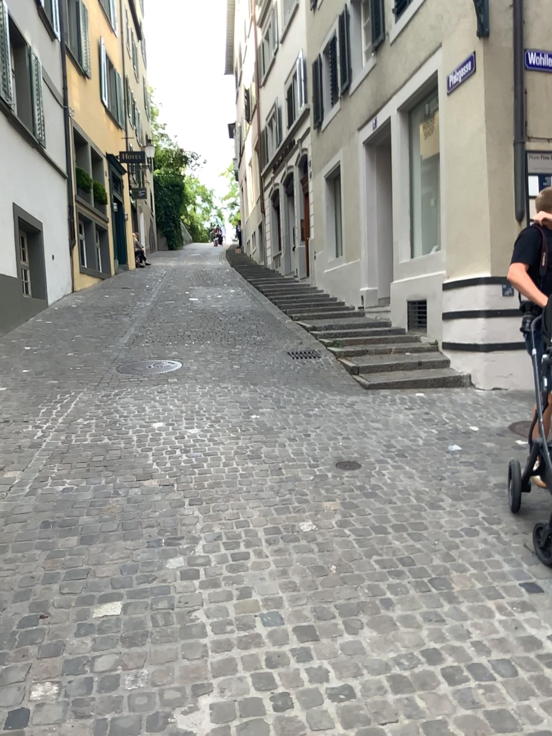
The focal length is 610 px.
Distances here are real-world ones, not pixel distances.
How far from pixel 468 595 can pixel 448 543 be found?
1.42 ft

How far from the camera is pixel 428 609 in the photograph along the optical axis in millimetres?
2469

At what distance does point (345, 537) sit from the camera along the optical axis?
307cm

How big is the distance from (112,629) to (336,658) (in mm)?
860

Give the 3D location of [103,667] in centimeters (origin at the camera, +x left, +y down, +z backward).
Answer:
(60, 107, -214)

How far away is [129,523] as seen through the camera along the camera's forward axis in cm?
323

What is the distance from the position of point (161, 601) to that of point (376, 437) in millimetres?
2457

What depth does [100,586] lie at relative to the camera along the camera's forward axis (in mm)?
2635

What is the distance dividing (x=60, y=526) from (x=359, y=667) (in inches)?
70.4

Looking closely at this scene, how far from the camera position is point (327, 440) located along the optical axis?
4.55 meters

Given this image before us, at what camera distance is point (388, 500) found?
351 cm

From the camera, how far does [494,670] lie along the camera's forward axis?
2.12m

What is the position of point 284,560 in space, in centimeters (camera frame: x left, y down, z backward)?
(-5, 94, -286)

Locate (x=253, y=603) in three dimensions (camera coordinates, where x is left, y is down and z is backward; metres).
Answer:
(0.09, 1.00, -2.52)

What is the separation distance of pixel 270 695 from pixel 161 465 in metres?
2.21

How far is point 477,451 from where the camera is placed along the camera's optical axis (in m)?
4.25

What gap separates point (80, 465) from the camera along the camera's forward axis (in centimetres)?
402
